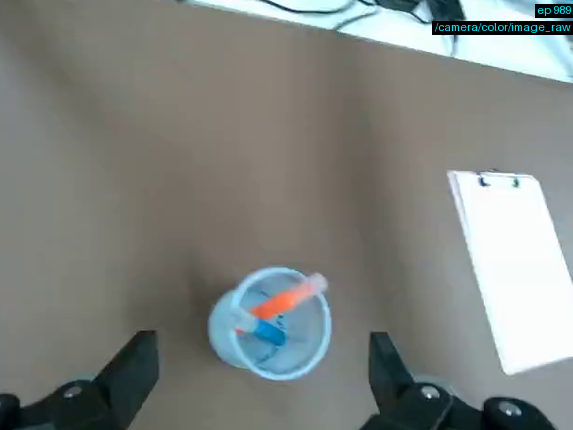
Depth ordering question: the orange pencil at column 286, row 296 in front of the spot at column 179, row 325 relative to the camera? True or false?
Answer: true
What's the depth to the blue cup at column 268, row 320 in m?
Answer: 0.319 meters
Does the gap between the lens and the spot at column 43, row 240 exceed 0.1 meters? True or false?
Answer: true
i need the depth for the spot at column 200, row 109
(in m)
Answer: 0.442 meters
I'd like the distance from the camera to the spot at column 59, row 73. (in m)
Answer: 0.390 meters
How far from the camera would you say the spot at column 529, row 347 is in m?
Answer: 0.522 meters
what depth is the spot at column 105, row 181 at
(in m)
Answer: 0.373 meters
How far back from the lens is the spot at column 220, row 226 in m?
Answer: 0.405 meters
